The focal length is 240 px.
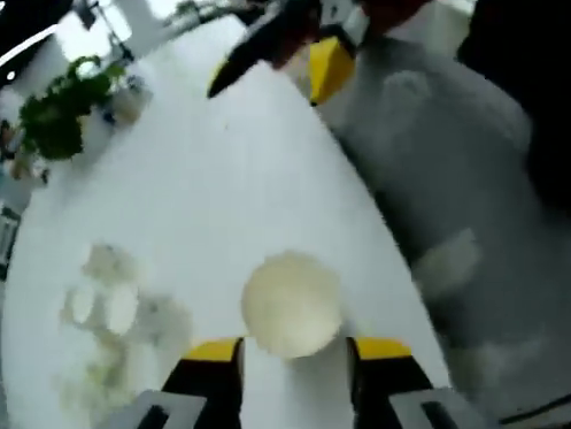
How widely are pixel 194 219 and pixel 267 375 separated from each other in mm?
216

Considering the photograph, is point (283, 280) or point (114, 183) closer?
point (283, 280)

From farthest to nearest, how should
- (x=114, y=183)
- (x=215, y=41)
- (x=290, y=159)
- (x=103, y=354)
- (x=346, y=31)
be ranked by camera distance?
1. (x=215, y=41)
2. (x=114, y=183)
3. (x=290, y=159)
4. (x=103, y=354)
5. (x=346, y=31)

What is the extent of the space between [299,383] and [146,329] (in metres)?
0.149

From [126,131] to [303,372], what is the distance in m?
0.699

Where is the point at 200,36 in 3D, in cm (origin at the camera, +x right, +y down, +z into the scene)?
(-46.8, -99.3, 102.8)

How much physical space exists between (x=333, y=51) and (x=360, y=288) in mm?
203

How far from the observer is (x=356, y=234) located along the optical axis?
254 millimetres

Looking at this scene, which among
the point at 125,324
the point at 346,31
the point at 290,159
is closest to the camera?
the point at 346,31

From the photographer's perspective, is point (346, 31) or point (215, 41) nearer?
point (346, 31)

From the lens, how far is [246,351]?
0.696ft

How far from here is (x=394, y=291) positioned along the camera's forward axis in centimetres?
21.3

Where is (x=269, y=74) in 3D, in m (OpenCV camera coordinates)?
(-0.038, -0.324, 0.497)

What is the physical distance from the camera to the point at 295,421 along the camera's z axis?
16.5cm

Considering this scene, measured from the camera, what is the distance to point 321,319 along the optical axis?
14.1 cm

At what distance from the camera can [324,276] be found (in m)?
0.156

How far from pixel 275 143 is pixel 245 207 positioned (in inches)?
4.56

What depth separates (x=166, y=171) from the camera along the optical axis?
39.0 centimetres

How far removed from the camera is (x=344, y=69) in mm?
132

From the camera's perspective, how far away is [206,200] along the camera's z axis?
0.328 m

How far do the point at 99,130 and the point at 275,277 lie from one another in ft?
2.354

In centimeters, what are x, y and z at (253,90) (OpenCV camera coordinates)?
(-6.8, -26.3, 46.8)

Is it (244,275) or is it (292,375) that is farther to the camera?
(244,275)
